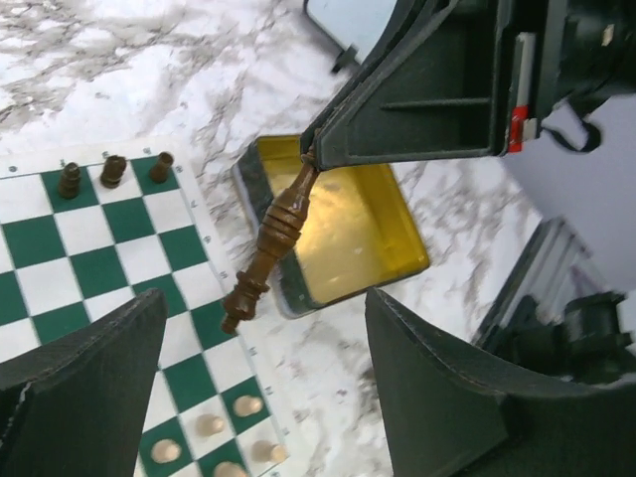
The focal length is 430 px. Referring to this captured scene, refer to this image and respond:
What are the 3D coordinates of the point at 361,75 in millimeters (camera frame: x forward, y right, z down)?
(194, 19, -73)

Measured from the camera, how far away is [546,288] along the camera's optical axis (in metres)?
0.68

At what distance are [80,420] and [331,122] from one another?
0.14m

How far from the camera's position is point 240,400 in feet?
1.16

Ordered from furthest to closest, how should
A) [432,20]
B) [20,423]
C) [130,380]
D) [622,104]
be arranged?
[622,104] → [432,20] → [130,380] → [20,423]

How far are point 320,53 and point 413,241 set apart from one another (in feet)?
0.96

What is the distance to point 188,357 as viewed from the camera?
0.35m

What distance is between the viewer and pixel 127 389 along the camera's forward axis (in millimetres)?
106

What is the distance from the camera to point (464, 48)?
19.4 centimetres

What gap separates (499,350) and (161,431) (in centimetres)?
42.8

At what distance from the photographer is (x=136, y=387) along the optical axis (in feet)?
0.37

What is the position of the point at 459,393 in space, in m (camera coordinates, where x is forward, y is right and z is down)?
(0.072, 0.023, 0.025)

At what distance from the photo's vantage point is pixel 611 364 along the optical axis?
46.7 centimetres

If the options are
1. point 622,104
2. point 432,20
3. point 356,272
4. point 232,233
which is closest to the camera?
point 432,20

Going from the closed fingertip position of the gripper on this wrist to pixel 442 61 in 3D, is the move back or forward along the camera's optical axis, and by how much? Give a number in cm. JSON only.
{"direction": "forward", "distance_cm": 4.4}

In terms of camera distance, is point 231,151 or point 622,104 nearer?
point 231,151

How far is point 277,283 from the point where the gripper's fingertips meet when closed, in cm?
26.1

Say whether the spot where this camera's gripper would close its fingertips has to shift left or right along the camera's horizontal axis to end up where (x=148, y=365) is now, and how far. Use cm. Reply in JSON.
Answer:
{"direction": "left", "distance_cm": 3.1}

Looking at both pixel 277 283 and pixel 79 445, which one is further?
pixel 277 283

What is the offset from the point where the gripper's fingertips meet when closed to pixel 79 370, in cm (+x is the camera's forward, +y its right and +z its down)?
(-6.7, -2.8, 0.5)

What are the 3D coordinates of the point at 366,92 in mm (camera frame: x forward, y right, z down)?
(180, 20, -60)

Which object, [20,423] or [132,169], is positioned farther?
[132,169]

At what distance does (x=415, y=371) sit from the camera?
0.10m

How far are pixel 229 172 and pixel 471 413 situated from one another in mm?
396

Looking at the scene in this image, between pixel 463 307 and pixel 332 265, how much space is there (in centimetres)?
20.8

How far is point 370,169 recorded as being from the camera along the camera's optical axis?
52.1cm

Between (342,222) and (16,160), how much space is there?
319 millimetres
